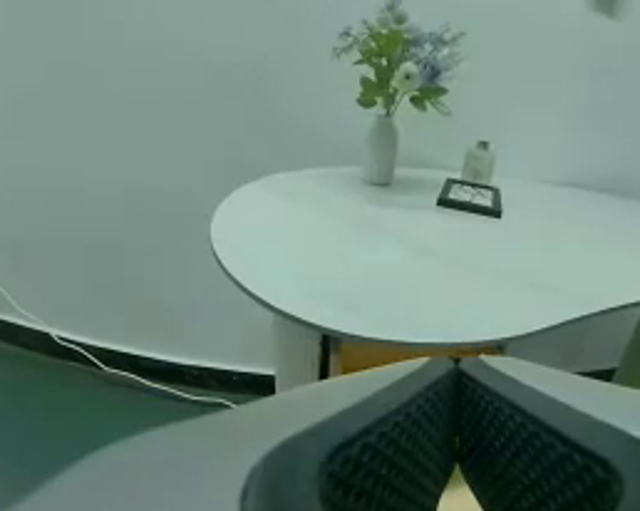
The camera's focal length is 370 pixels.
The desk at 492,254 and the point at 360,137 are 0.476 m apart.
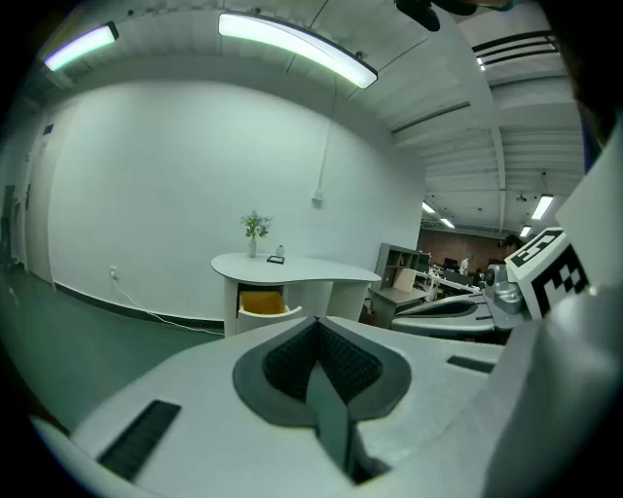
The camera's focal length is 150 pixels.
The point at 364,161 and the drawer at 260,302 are 1.689 m apart.
